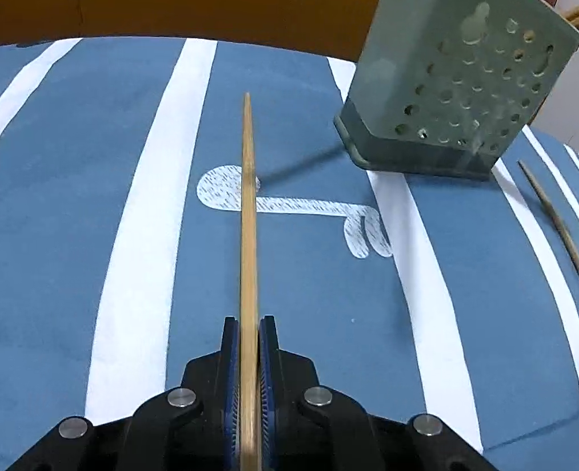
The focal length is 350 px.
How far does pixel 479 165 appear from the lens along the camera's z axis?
0.762 feet

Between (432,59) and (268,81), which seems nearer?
(432,59)

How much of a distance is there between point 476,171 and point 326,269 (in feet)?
0.53

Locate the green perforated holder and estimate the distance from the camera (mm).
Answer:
(457,68), 160 mm

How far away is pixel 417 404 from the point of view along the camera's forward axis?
0.414 feet

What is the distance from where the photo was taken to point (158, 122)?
0.635 ft

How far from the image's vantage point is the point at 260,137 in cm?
20.5

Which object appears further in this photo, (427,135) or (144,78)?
(144,78)

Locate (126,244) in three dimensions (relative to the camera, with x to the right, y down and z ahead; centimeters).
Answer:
(-6.9, 0.4, 13.9)

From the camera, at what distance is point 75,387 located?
9.8 centimetres

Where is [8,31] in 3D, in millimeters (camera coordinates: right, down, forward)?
(-1044, -801, 856)

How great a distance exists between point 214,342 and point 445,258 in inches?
5.10

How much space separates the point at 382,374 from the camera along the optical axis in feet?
0.43

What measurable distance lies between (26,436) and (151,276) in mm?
82

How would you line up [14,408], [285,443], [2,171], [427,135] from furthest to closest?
[427,135]
[2,171]
[14,408]
[285,443]

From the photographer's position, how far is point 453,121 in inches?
7.67

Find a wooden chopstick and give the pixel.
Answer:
(248, 212)

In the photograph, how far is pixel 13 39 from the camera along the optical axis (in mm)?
893

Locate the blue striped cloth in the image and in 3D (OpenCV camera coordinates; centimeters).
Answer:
(23, 240), at (-11.8, 0.2, 12.5)

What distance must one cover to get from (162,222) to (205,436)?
0.11 metres
